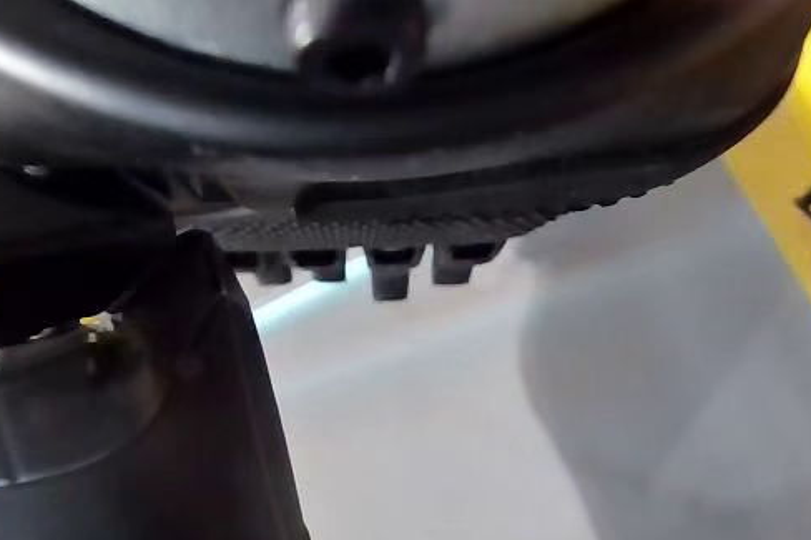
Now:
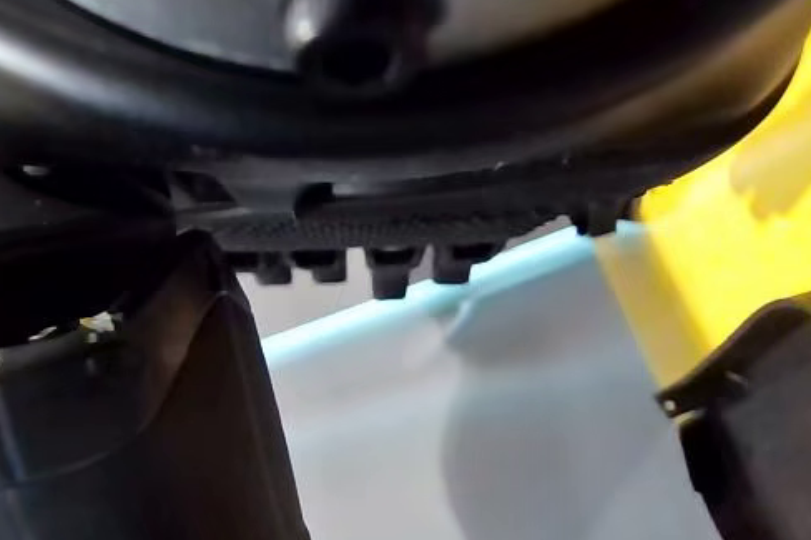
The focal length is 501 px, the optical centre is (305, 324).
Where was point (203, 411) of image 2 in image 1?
on the gripper
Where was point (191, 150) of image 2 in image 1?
on the gripper
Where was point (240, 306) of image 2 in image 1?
on the gripper
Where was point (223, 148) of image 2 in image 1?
on the gripper
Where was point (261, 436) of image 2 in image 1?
on the gripper
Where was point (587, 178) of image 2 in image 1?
on the gripper
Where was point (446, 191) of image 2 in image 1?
on the gripper
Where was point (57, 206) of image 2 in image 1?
on the gripper
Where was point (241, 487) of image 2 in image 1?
on the gripper
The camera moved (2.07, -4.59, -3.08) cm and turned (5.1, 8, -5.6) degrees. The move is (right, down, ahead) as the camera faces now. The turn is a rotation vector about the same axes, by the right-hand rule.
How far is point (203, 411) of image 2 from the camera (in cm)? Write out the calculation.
Match in image 1: it moves with the camera, so can't triangulate
Estimated depth ≈ 6.4 cm
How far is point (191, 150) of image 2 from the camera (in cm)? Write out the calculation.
Match in image 1: it moves with the camera, so can't triangulate
Estimated depth ≈ 6.2 cm
